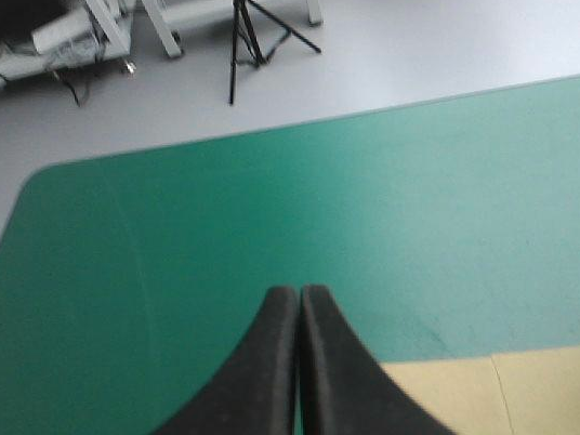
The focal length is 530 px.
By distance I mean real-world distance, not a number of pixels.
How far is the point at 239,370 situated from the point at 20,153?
75.63 inches

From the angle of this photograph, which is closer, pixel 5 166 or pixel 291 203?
pixel 291 203

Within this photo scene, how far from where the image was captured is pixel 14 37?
188.8 cm

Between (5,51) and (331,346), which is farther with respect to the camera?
(5,51)

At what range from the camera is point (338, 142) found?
0.518m

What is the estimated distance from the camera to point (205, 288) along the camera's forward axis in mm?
456

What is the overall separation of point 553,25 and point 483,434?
1.586 metres

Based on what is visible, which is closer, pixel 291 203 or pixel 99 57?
pixel 291 203

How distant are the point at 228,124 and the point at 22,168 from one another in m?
0.683

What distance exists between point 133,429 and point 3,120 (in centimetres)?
182.0

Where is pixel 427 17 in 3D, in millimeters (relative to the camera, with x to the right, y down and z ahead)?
(457, -663, 1741)

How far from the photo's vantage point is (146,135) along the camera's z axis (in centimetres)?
169.6

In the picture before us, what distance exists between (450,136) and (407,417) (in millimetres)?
453

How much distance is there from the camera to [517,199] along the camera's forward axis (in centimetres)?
44.0

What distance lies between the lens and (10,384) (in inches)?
17.44

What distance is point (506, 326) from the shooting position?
1.262 ft

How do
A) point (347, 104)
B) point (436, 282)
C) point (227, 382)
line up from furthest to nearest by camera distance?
point (347, 104)
point (436, 282)
point (227, 382)

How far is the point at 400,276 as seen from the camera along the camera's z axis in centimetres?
42.4

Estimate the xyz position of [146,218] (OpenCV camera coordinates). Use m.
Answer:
(-0.137, 0.000, 0.515)

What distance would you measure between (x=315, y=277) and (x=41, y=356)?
9.15 inches

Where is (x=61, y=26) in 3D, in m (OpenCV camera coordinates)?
(-0.789, -0.661, 1.836)

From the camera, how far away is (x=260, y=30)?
187.8 cm

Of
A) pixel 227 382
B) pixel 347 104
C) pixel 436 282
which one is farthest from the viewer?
pixel 347 104
